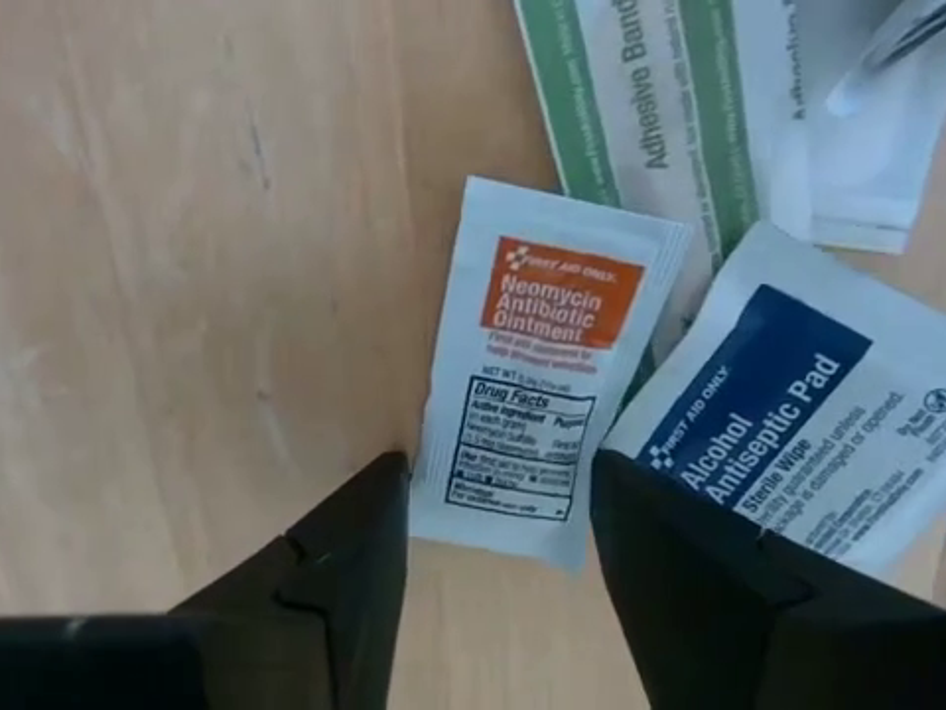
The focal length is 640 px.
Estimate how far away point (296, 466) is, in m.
0.109
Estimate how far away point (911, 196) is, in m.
0.093
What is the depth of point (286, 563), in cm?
6.8
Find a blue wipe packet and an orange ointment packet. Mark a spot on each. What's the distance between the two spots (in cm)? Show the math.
Blue wipe packet: pixel (793, 426), depth ~ 10.5 cm
Orange ointment packet: pixel (537, 375), depth ~ 10.2 cm
Offset in the image plane ~ 4.4 cm
Depth offset = 10.5 - 10.2 = 0.3 cm
Total distance = sqrt(offset in the image plane**2 + depth offset**2) = sqrt(4.4**2 + 0.3**2) = 4.4 cm
